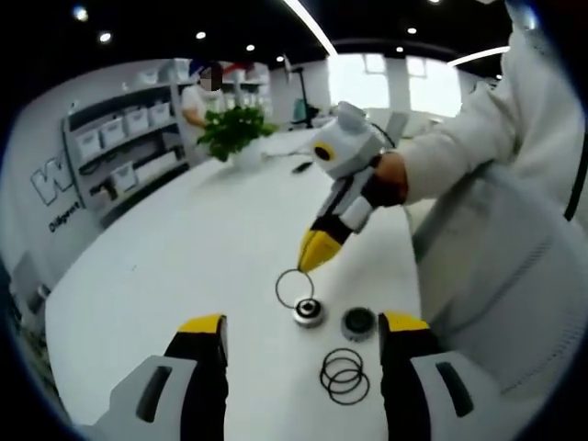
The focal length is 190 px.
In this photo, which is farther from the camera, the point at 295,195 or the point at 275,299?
the point at 295,195

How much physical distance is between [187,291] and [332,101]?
17.838ft

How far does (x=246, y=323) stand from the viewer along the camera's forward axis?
23.1 cm

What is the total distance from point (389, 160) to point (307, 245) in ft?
0.463

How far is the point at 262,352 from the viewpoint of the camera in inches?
7.72

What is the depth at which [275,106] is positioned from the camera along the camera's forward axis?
462.2 cm

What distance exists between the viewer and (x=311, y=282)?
0.860 feet

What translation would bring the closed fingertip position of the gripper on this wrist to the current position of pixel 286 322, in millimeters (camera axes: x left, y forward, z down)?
(21, 113, 66)

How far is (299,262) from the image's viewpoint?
0.695 feet

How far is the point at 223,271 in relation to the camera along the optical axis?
1.052ft

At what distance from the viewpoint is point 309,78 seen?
13.785ft

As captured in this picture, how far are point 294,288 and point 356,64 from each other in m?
5.646

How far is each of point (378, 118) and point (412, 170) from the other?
527.2 cm

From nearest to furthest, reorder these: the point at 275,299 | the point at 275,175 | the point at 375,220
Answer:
the point at 275,299
the point at 375,220
the point at 275,175

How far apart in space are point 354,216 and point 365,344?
0.148m

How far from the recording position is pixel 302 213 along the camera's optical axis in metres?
0.444

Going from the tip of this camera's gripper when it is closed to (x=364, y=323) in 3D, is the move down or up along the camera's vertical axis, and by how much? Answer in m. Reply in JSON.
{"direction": "down", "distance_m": 0.052}

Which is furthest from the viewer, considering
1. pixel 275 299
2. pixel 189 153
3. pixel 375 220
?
pixel 189 153

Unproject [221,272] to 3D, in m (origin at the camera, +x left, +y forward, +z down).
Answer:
(0.137, 0.320, 0.082)

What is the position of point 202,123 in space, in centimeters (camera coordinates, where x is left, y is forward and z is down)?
(75.8, 124.3, -79.7)

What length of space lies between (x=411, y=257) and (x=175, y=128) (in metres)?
3.212

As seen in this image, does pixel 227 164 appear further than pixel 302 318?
Yes

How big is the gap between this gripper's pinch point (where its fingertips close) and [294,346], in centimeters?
11.9

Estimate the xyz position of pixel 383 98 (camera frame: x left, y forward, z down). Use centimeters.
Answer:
(-216.5, 394.7, -327.7)

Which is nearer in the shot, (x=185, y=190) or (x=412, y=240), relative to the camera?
(x=412, y=240)

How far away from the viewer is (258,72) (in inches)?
130.70

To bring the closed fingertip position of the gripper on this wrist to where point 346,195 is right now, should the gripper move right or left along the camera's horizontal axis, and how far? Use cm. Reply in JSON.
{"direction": "right", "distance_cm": 4.8}
